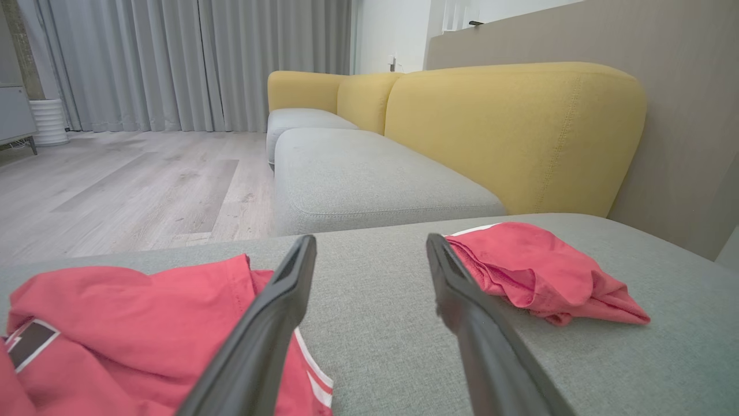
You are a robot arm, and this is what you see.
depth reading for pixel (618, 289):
0.27 metres
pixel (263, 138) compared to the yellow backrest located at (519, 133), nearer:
the yellow backrest located at (519, 133)
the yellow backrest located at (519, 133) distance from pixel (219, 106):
3.27 metres
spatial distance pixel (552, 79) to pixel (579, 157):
0.20 metres
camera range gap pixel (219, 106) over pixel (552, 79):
2.40 metres
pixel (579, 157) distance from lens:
0.66 metres
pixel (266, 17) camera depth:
2.86 metres
